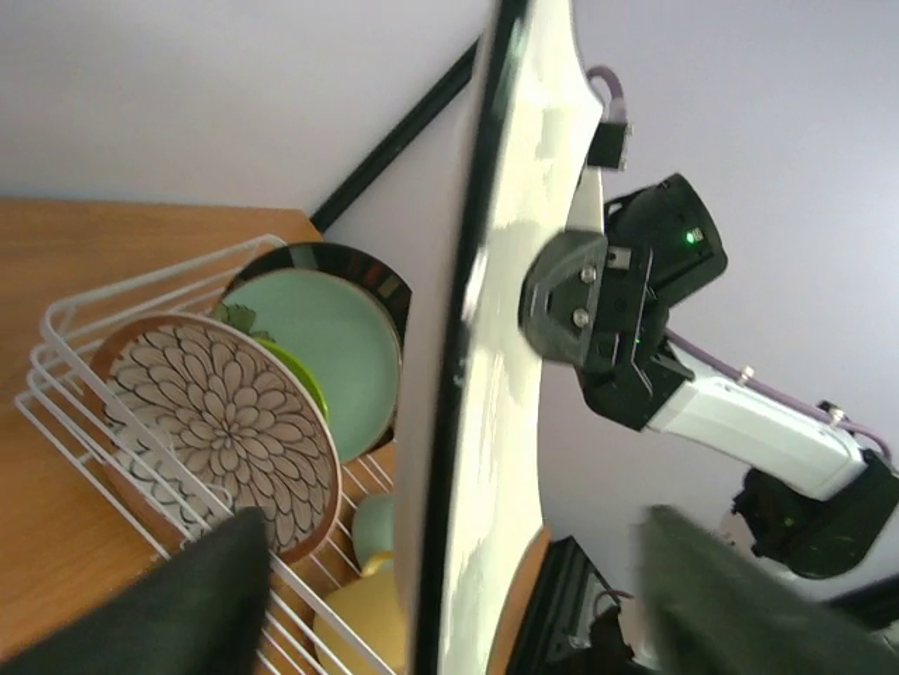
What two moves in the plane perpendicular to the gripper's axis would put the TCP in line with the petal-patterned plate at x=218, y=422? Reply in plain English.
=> Go 6.8 inches to the left and 6.1 inches down.
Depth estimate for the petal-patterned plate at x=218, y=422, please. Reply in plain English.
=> Maybe 16.0 inches.
